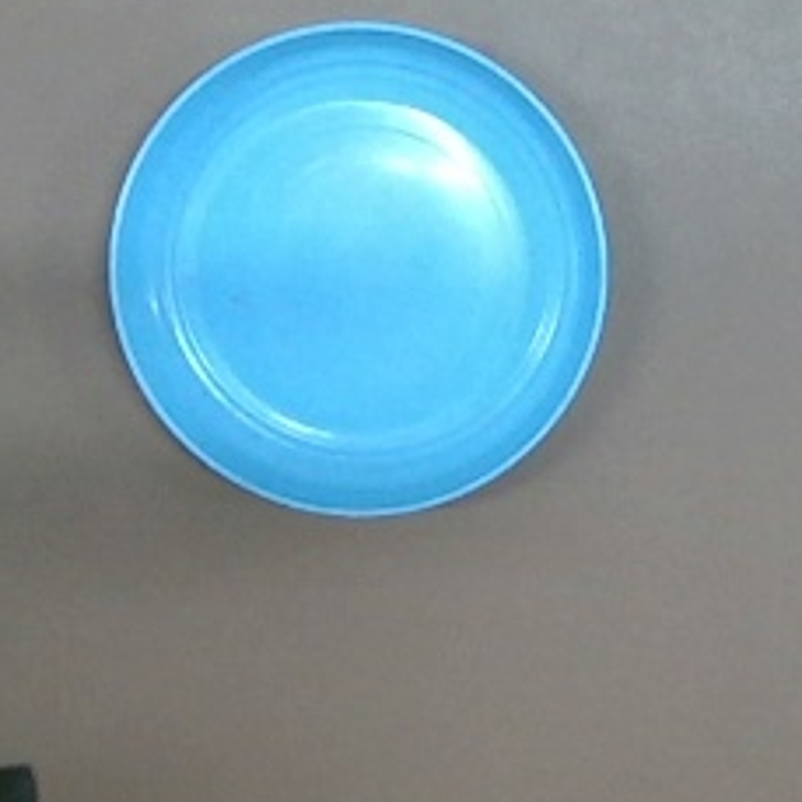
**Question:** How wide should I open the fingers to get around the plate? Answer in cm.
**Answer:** 19.8

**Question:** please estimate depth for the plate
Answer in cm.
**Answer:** 55.2

